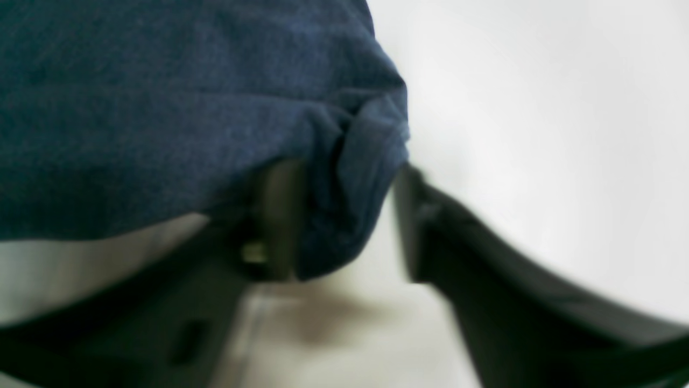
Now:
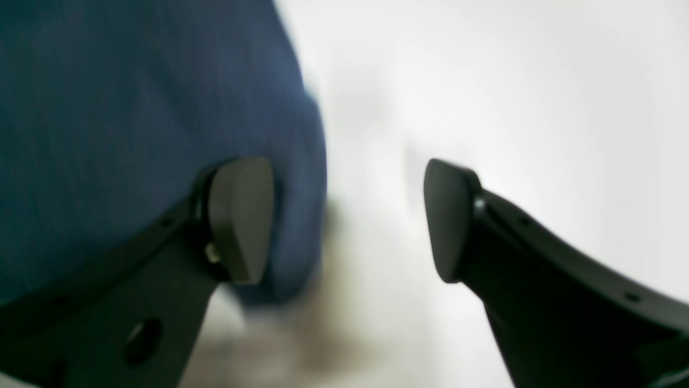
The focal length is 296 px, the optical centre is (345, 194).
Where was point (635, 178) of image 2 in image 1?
out of view
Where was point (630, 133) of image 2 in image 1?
out of view
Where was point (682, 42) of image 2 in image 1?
out of view
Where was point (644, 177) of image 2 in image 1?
out of view
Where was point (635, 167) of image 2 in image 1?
out of view
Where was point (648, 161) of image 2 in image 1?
out of view
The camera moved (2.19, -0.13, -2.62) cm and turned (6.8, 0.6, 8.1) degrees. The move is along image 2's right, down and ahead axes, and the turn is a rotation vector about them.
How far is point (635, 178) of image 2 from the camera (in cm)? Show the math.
In image 1: out of view, so can't triangulate
Depth ≈ 22.7 cm
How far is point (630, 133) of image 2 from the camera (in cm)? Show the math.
In image 1: out of view, so can't triangulate
Depth ≈ 23.3 cm
